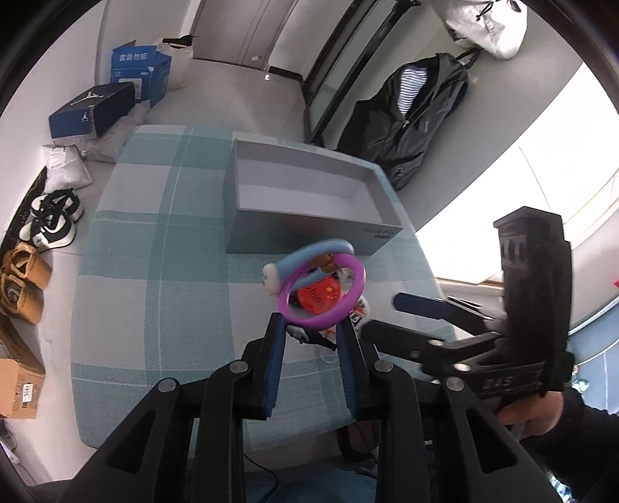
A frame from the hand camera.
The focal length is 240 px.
(1) Which is the more faraway one, the spot at (340, 307) or the spot at (163, 332)? Use a full sentence.
Solution: Of the spot at (340, 307) and the spot at (163, 332), the one with the larger depth is the spot at (163, 332).
(2) The spot at (273, 426) vs the spot at (395, 151), which is nearer the lens? Use a full sentence.
Solution: Between the spot at (395, 151) and the spot at (273, 426), the nearer to the camera turns out to be the spot at (273, 426).
(3) Determine whether the spot at (414, 393) is positioned farther from the camera than the spot at (114, 180).
Solution: nope
(4) Could you check if the spot at (370, 175) is closer to the camera than 41 cm?
Solution: yep
(5) Quick check: how far is the spot at (395, 151) from the spot at (370, 175)? Use a full sentence.
Solution: Measured in 3D, the distance from the spot at (395, 151) to the spot at (370, 175) is 29.6 cm.
